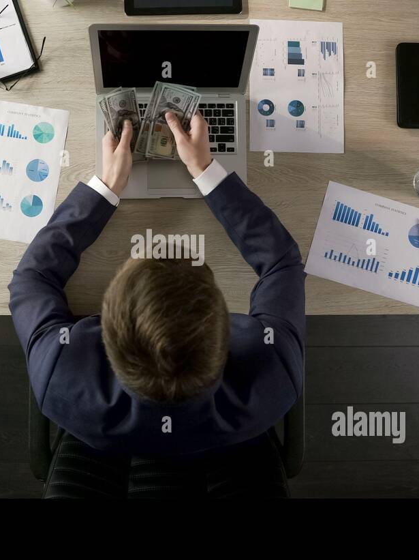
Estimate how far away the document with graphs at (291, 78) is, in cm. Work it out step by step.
Edges: (296, 21), (296, 152)
Real size ≈ 31.6 cm
Size in the image = 152 - 21 = 131 px
Focal length ≈ 500 px
Distance = focal length × real size / size in the image = 500 × 31.6 / 131 = 120.6 cm
